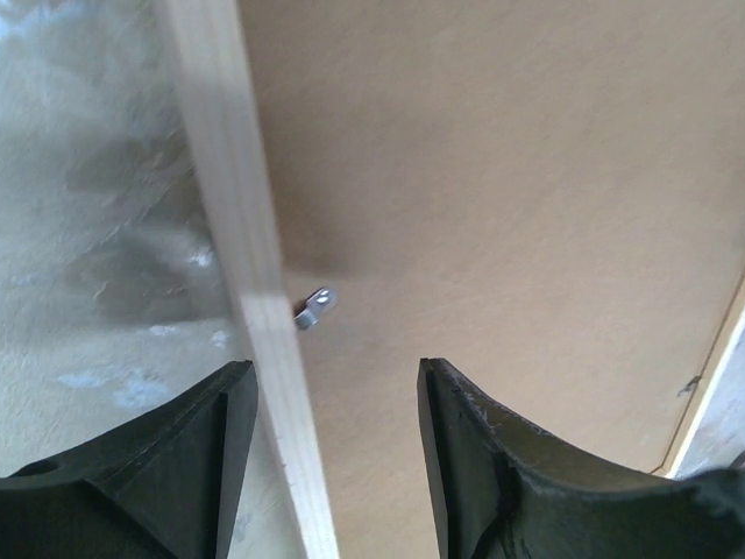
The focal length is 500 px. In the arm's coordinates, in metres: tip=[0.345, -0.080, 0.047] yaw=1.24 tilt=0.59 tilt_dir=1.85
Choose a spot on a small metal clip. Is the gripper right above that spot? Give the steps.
Small metal clip: at (318, 303)
Going straight down, the gripper lands at: (299, 319)
Offset right in the picture ≈ 0.007 m
Offset up in the picture ≈ 0.004 m
Picture right, in the arm's axes = (cos(yaw), sin(yaw)) = (cos(1.24), sin(1.24)) = (0.325, 0.946)
Picture up, in the arm's axes = (-sin(yaw), cos(yaw)) = (-0.946, 0.325)
Move = offset right × picture right + offset up × picture up = 0.007 × (0.325, 0.946) + 0.004 × (-0.946, 0.325) = (-0.002, 0.008) m
New position = tip + move = (0.345, -0.080) + (-0.002, 0.008) = (0.343, -0.072) m
Distance to move = √((-0.002)² + 0.008²) = 0.008 m
Lined up (within 0.02 m)? 0.008 < 0.02, so yes
